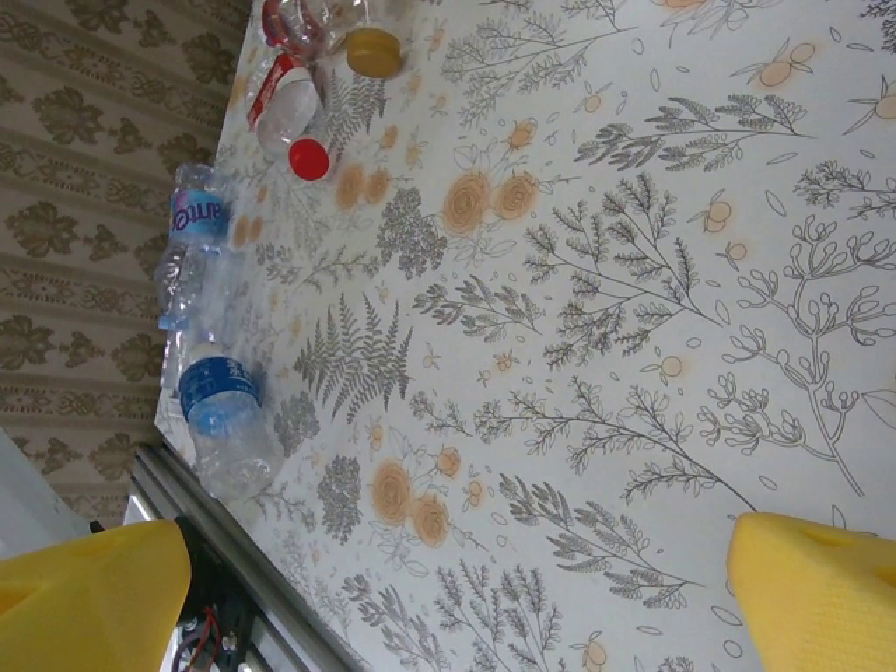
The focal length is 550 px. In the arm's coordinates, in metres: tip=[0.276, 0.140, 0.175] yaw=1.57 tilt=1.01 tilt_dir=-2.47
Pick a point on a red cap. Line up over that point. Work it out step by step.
Red cap: at (310, 160)
Where the gripper would land: (762, 510)
Error right in the image ≈ -0.289 m
Error up in the image ≈ 0.277 m
Image right, in the arm's axes = (cos(yaw), sin(yaw)) = (cos(1.57), sin(1.57)) = (0.001, 1.000)
Image up, in the arm's axes = (-sin(yaw), cos(yaw)) = (-1.000, 0.001)
Move = error right * image right + error up * image up = -0.289 * (0.001, 1.000) + 0.277 * (-1.000, 0.001) = (-0.277, -0.289) m
New position = tip + move = (0.276, 0.140) + (-0.277, -0.289) = (-0.001, -0.149) m
Length of the move = sqrt((-0.277)^2 + (-0.289)^2) = 0.400 m
Already lined up (within 0.02 m)? 0.400 >= 0.02, so no
